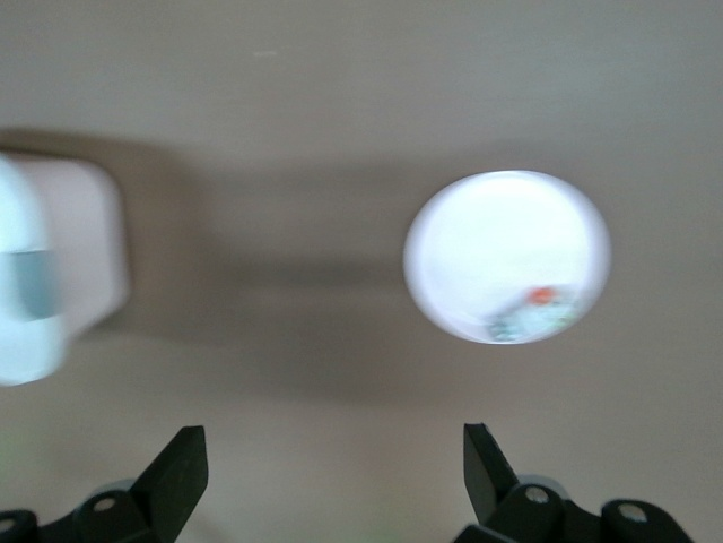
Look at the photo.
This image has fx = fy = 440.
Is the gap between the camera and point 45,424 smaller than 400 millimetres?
no
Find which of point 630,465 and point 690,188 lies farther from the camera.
point 630,465
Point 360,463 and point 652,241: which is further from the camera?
point 360,463
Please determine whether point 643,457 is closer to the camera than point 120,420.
yes
